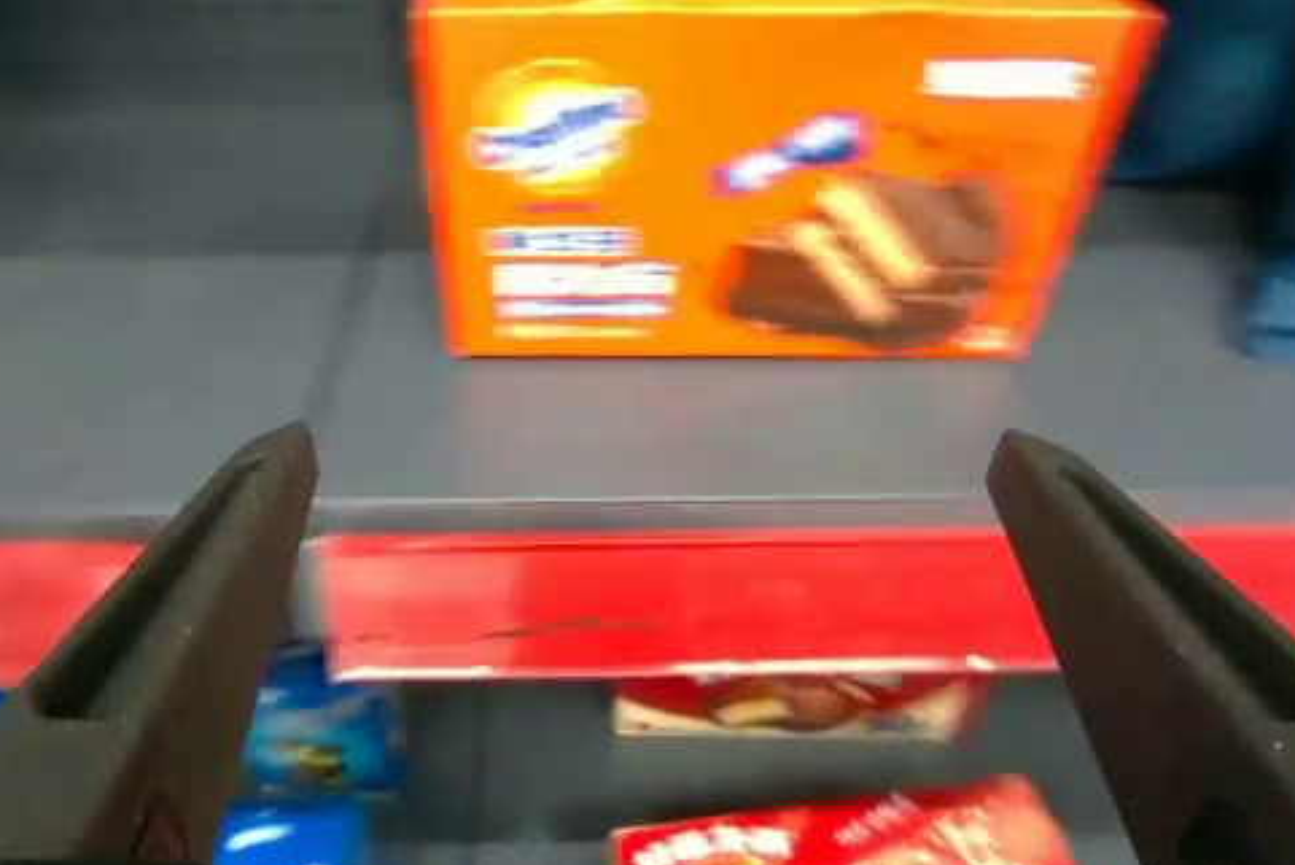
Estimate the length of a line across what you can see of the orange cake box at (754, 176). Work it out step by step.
True size ≈ 18.0 cm
Edge pixels: (429, 176), (1097, 176)
Apparent size = 1097 - 429 = 668 px
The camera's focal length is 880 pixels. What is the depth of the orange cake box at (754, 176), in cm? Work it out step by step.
Depth = focal length × true size / apparent size = 880 × 18.0 / 668 = 23.7 cm
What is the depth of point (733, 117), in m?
0.23
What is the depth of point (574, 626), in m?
0.24
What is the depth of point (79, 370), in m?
0.28
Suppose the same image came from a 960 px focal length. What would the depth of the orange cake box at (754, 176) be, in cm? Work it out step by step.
Depth = focal length × true size / apparent size = 960 × 18.0 / 668 = 25.9 cm
